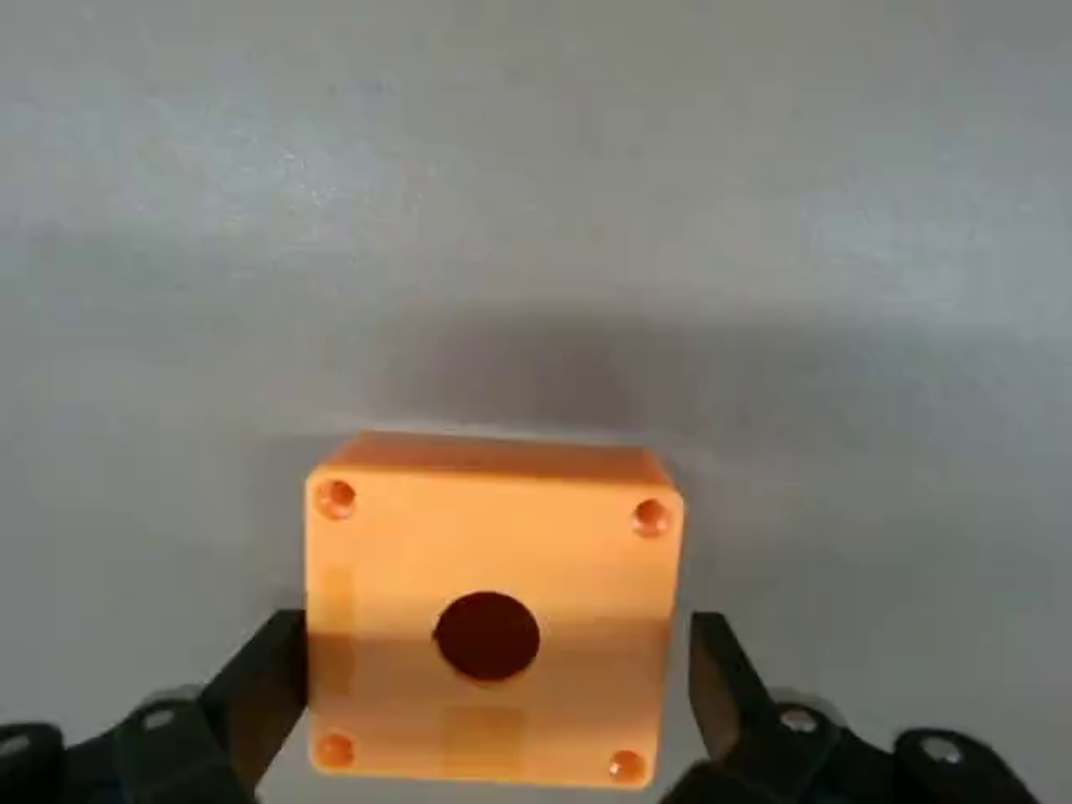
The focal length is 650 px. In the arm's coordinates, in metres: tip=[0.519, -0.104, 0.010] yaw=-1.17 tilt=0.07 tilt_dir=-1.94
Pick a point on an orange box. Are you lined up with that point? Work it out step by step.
Orange box: pixel (488, 706)
Spot straight below the gripper: (504, 621)
Error right in the picture ≈ -0.003 m
Error up in the picture ≈ -0.011 m
Picture right, in the arm's axes = (cos(yaw), sin(yaw)) = (cos(-1.17), sin(-1.17)) = (0.390, -0.921)
Picture up, in the arm's axes = (-sin(yaw), cos(yaw)) = (0.921, 0.390)
Move = error right × picture right + error up × picture up = -0.003 × (0.390, -0.921) + (-0.011) × (0.921, 0.390) = (-0.011, -0.002) m
New position = tip + move = (0.519, -0.104) + (-0.011, -0.002) = (0.508, -0.106) m
Distance to move = √((-0.011)² + (-0.002)²) = 0.011 m
Lined up (within 0.02 m)? 0.011 < 0.02, so yes
